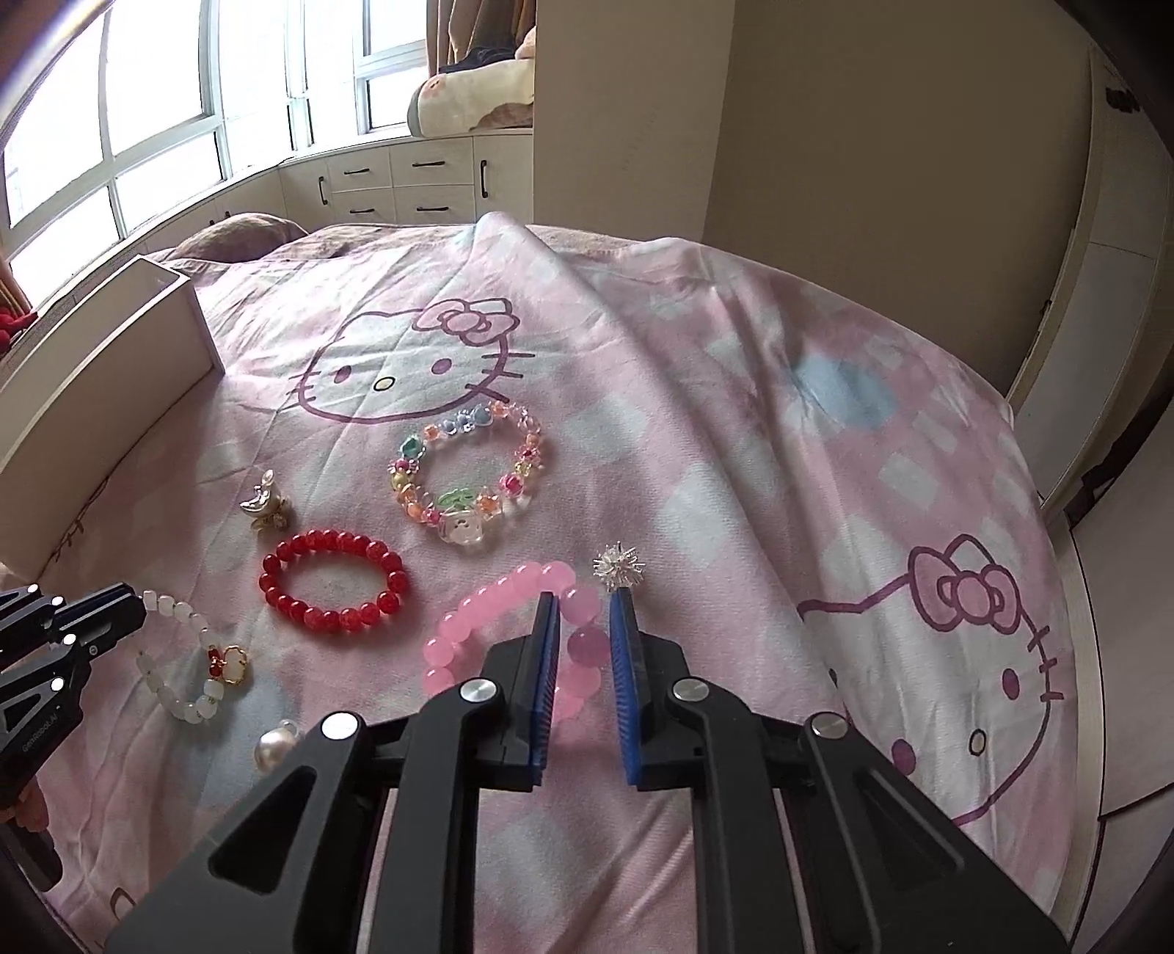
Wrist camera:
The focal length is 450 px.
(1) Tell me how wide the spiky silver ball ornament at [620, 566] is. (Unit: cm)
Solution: 1.8 cm.
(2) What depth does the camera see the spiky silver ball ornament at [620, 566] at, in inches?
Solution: 7.0 in.
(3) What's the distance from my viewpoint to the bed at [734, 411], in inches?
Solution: 9.3 in.
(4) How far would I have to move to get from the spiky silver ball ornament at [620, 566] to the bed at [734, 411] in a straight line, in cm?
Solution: 11.6 cm.
